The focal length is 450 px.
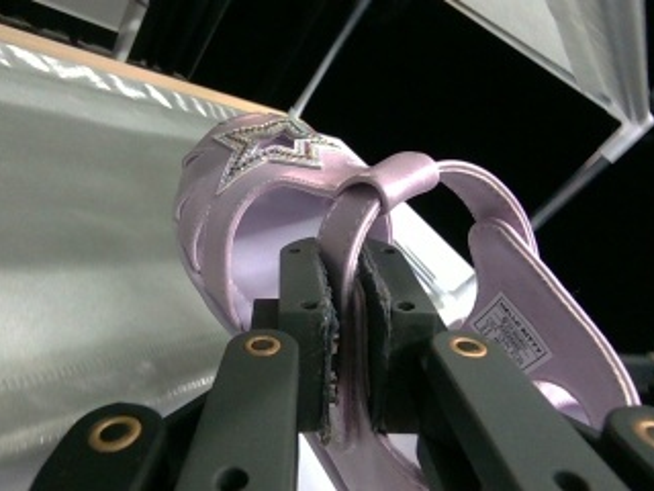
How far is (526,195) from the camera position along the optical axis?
45.46 inches

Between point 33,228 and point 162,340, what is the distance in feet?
0.244

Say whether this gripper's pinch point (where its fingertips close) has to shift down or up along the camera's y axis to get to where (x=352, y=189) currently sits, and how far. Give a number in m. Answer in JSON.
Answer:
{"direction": "up", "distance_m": 0.021}

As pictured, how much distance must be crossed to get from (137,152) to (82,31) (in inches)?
51.39

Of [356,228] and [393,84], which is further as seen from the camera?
[393,84]

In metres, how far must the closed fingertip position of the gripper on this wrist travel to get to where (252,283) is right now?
0.049

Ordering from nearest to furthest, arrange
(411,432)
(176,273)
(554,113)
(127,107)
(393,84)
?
(411,432)
(176,273)
(127,107)
(554,113)
(393,84)

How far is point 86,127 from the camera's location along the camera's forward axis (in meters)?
0.260

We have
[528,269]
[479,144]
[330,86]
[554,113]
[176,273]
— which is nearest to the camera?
[528,269]

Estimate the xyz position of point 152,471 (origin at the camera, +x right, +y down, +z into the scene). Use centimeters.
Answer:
(-2.0, 2.7, 5.0)

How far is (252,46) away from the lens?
1.488 m

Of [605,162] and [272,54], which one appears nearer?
[605,162]

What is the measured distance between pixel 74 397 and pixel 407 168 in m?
0.127

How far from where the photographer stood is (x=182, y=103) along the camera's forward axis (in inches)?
14.58

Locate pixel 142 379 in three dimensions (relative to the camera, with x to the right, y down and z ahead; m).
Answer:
(-0.068, 0.050, 0.159)

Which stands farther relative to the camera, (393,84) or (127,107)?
(393,84)

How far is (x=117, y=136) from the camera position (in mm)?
273

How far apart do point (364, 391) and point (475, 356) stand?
2.5 centimetres

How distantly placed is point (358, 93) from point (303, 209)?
4.206 feet

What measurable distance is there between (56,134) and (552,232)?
1150 millimetres

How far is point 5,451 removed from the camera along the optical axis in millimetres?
119

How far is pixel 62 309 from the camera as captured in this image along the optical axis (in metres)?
0.162

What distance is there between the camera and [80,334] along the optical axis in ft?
0.522

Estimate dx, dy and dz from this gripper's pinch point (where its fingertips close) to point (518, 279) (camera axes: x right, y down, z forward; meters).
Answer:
(0.052, 0.002, 0.017)

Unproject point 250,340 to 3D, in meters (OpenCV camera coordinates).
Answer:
(-0.013, 0.016, 0.072)

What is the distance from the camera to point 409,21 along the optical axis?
126.7 cm

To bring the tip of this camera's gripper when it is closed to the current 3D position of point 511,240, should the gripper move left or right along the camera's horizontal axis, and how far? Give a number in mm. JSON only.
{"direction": "right", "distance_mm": 50}
